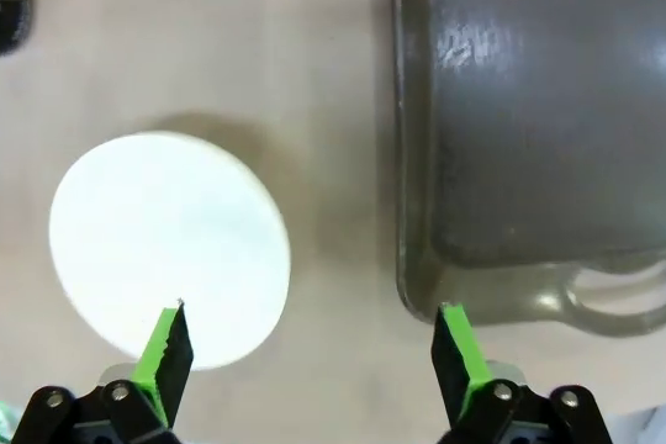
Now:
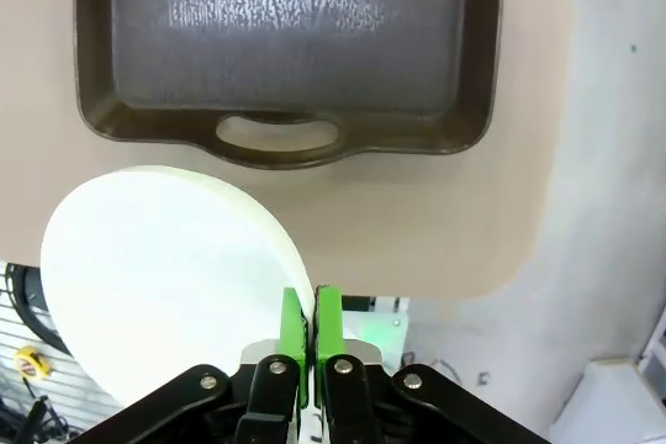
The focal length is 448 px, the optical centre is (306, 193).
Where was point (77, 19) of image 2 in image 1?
[407, 161]
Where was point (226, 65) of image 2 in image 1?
[585, 213]
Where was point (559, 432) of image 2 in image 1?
[648, 439]
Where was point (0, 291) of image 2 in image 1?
hidden
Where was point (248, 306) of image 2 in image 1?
out of view
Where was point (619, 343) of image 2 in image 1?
out of view
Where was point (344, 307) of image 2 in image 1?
hidden
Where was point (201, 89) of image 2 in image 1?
[552, 243]
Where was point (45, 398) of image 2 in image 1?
out of view
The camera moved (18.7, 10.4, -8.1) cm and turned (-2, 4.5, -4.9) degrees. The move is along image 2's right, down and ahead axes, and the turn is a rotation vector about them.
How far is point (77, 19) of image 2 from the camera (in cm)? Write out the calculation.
Same point in image 1: (407, 161)
Lens distortion: too large to triangulate
Depth ≈ 26.5 cm
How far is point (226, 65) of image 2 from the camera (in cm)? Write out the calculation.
Same point in image 1: (585, 213)
Lens distortion: too large to triangulate
Depth ≈ 30.0 cm
